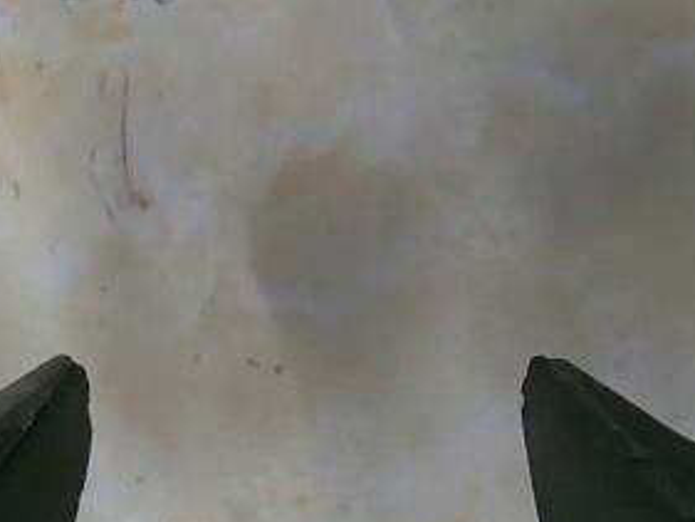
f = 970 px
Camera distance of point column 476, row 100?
About 16.8 cm.
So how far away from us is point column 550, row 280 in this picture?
About 17.1 cm.
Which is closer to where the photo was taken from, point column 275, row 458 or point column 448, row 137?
Point column 448, row 137.
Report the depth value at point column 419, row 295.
About 18.1 cm.
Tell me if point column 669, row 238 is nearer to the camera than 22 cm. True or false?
True.
